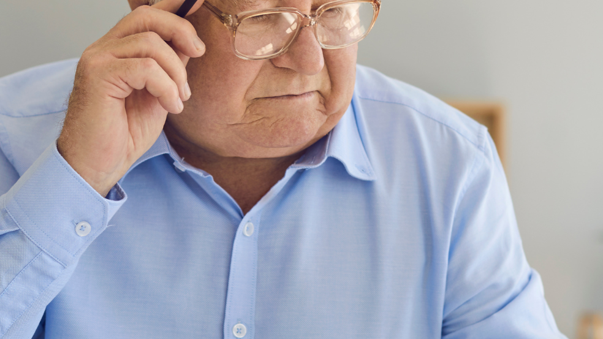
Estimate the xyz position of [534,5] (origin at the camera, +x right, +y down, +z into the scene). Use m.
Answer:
(0.95, -0.67, 3.20)

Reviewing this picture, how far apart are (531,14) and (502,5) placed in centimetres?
13

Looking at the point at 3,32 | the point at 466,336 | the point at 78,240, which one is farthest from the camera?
the point at 3,32

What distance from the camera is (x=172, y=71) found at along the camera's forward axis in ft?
2.72

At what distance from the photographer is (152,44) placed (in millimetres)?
827

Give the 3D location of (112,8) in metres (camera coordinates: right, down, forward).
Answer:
(-0.74, -0.63, 3.08)

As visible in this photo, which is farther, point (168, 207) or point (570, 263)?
point (570, 263)

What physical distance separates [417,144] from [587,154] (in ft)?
7.69

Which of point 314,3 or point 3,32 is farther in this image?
point 3,32

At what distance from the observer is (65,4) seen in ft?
9.98

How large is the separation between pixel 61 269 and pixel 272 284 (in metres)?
0.29

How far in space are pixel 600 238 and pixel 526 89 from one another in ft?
2.19

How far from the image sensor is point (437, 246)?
1.02 metres

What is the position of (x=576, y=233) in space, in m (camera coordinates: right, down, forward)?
(1.11, 0.26, 3.21)

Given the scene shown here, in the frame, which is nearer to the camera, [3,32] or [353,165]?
[353,165]

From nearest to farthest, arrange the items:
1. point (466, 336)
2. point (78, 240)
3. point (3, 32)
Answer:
point (78, 240), point (466, 336), point (3, 32)

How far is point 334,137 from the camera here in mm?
1041

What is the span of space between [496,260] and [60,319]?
556 millimetres

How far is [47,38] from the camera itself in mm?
3037

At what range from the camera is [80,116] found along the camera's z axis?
827 millimetres

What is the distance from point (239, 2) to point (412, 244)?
0.38 metres

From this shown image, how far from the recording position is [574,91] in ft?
10.5

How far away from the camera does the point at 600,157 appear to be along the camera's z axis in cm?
321
